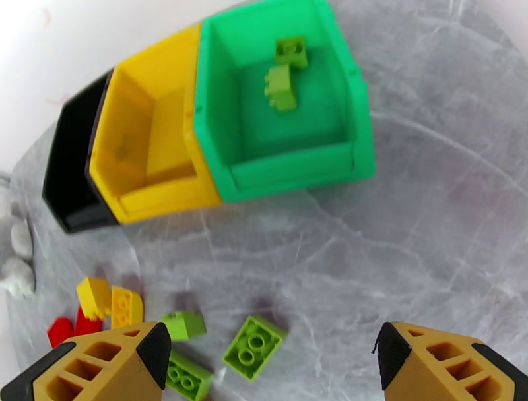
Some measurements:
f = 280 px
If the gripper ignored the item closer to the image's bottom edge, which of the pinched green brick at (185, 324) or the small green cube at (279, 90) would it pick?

The small green cube

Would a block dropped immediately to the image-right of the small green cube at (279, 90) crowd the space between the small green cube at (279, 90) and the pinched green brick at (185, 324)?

No

